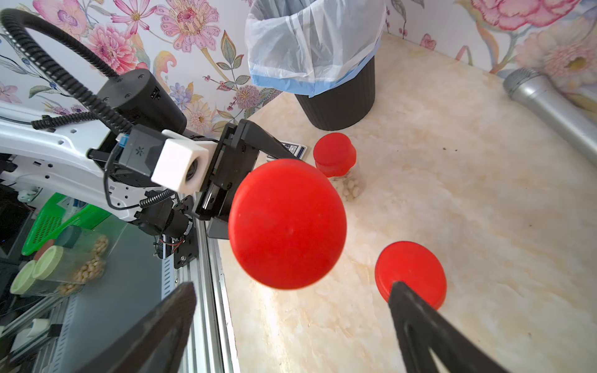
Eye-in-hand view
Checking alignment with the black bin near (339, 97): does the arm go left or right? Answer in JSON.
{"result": "right"}

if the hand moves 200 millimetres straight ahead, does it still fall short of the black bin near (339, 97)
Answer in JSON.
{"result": true}

